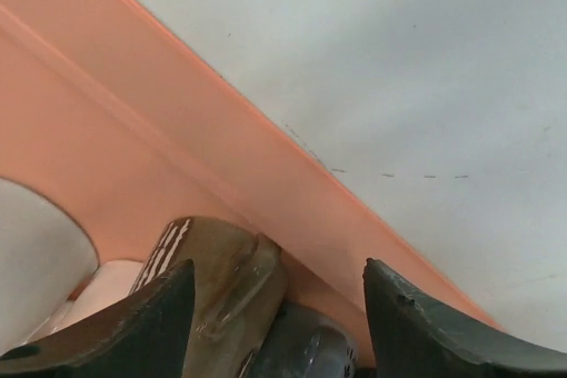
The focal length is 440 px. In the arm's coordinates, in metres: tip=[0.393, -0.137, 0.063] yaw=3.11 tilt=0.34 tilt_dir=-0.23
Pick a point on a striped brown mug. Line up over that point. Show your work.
Striped brown mug: at (240, 275)
Where the gripper would land: (288, 247)
Gap right in the image: about -0.019 m
Gap up in the image: about -0.023 m
Image right, in the arm's axes = (cos(yaw), sin(yaw)) = (cos(3.11), sin(3.11)) = (-1.000, 0.032)
Image up, in the arm's axes = (-sin(yaw), cos(yaw)) = (-0.032, -1.000)
Move = gap right * image right + gap up * image up = -0.019 * (-1.000, 0.032) + (-0.023) * (-0.032, -1.000) = (0.020, 0.022) m
Goal = tip + move = (0.393, -0.137) + (0.020, 0.022) = (0.413, -0.115) m
Distance to move = sqrt(0.020^2 + 0.022^2) = 0.030 m
Lined up before moving (within 0.02 m)? 0.030 >= 0.02, so no
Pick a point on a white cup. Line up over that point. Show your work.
White cup: at (8, 256)
Where the gripper would land: (288, 247)
Gap right in the image: about -0.135 m
Gap up in the image: about -0.039 m
Image right, in the arm's axes = (cos(yaw), sin(yaw)) = (cos(3.11), sin(3.11)) = (-1.000, 0.032)
Image up, in the arm's axes = (-sin(yaw), cos(yaw)) = (-0.032, -1.000)
Move = gap right * image right + gap up * image up = -0.135 * (-1.000, 0.032) + (-0.039) * (-0.032, -1.000) = (0.136, 0.035) m
Goal = tip + move = (0.393, -0.137) + (0.136, 0.035) = (0.529, -0.102) m
Distance to move = sqrt(0.136^2 + 0.035^2) = 0.140 m
Lined up before moving (within 0.02 m)? 0.140 >= 0.02, so no
